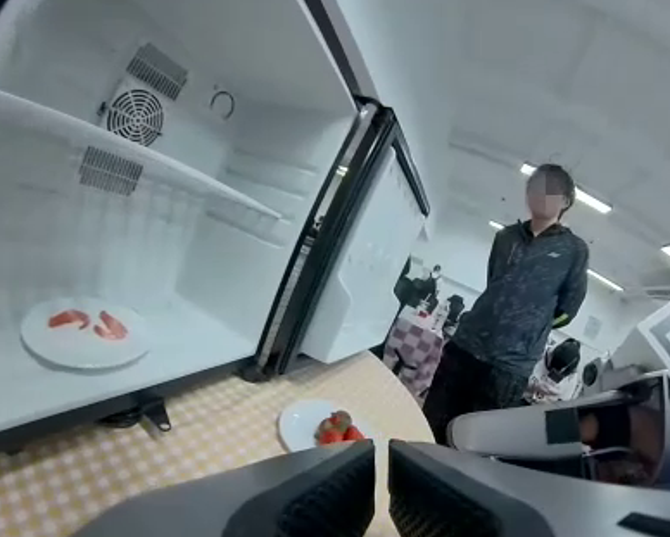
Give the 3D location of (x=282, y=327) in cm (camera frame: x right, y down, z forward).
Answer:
(-8.5, 9.2, 41.0)

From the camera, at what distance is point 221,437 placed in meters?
0.272

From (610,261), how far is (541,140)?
2732mm

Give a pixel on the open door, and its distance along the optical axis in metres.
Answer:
(365, 266), 0.516 metres

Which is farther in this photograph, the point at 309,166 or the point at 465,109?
the point at 465,109

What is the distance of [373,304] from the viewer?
0.604 meters

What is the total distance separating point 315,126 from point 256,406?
438 mm

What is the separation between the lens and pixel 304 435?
321 millimetres

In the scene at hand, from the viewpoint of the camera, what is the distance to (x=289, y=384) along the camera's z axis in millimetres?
443

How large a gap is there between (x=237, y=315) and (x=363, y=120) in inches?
14.59

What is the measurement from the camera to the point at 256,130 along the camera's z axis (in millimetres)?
447

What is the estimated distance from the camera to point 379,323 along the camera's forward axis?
0.626m

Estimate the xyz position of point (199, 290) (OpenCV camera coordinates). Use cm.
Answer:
(-24.4, 3.5, 45.5)

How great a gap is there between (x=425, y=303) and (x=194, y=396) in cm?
239.7

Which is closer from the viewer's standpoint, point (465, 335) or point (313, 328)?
point (313, 328)

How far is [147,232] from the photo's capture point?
39.6 centimetres

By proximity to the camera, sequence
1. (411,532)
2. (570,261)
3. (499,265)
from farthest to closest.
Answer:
1. (499,265)
2. (570,261)
3. (411,532)

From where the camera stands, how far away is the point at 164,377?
0.265 meters
